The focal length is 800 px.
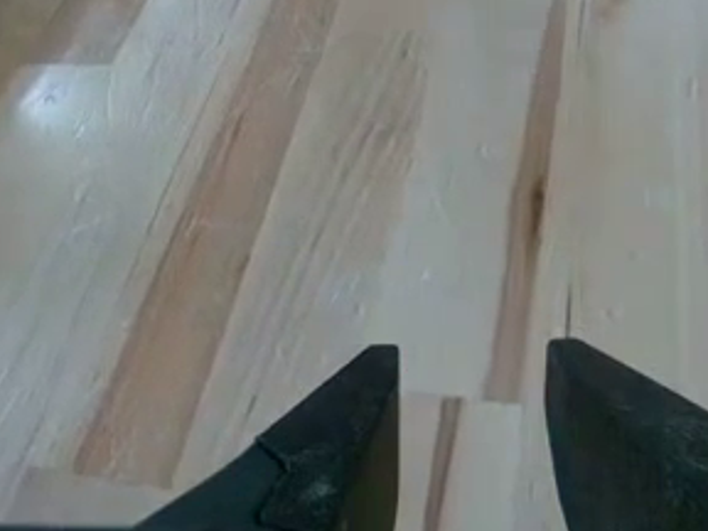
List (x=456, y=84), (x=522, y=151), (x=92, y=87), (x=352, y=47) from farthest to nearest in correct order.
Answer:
(x=92, y=87) → (x=352, y=47) → (x=456, y=84) → (x=522, y=151)

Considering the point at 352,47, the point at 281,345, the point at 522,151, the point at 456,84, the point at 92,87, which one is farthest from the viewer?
the point at 92,87

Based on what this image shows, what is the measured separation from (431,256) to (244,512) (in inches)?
6.88

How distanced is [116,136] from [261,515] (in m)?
0.254

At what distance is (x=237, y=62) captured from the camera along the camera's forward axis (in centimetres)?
30.3

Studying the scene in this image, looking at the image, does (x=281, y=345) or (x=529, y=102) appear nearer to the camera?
(x=281, y=345)

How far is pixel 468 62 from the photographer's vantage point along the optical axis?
27.7 centimetres

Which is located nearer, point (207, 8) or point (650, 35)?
point (650, 35)

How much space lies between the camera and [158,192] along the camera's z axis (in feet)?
0.896

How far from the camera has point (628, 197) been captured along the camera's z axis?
0.756ft

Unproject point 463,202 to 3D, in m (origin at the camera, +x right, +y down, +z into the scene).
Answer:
(0.034, -0.019, 0.242)

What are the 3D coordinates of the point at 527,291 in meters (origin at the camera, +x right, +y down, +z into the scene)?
(0.048, 0.007, 0.220)

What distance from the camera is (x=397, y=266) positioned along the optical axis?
9.24 inches

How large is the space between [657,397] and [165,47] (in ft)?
0.908

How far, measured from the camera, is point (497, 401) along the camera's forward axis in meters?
0.204

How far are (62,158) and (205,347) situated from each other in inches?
4.22

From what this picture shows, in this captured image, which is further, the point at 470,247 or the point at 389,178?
the point at 389,178

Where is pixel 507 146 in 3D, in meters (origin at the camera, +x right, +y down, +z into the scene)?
(0.049, -0.038, 0.251)

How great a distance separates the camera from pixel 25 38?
34.2cm

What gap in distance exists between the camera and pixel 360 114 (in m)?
0.273

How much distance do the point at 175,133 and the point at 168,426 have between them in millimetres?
113

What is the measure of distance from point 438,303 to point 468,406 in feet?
0.107

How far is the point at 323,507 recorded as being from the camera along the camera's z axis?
2.49 inches
